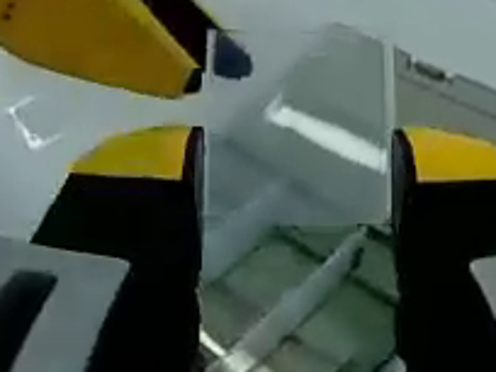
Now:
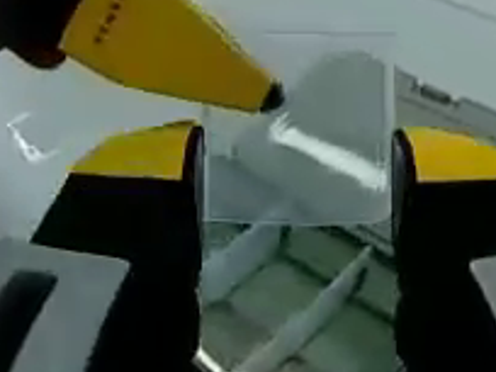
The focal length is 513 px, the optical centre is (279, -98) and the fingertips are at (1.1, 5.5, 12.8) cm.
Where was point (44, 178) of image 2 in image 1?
[46, 168]
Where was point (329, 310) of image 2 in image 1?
[326, 287]
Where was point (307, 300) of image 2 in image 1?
[303, 277]
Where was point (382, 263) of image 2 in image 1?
[379, 243]
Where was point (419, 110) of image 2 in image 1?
[414, 89]
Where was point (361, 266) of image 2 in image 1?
[357, 245]
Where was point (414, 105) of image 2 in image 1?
[409, 83]
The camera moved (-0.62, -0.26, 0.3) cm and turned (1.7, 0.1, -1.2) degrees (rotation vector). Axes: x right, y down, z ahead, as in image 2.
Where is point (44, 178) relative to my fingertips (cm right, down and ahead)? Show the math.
Same point in image 1: (46, 168)
Lens distortion: too large to triangulate
Depth ≈ 28.6 cm
Right of the camera ≈ -16.0 cm
Down from the camera ≈ 18.9 cm
Offset = (right, down, depth) − fingertips = (-16.0, 18.9, 28.6) − (1.1, 5.5, 12.8) = (-17.1, 13.4, 15.8) cm
If I closed now, would that point be between the fingertips? no
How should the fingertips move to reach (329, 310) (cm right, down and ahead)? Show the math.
Same point in image 1: (326, 287)
Lens distortion: too large to triangulate
Depth ≈ 20.0 cm
Right of the camera ≈ 2.5 cm
Down from the camera ≈ 20.9 cm
Offset = (right, down, depth) − fingertips = (2.5, 20.9, 20.0) − (1.1, 5.5, 12.8) = (1.4, 15.4, 7.2) cm
If I closed now, would that point be between the fingertips? no
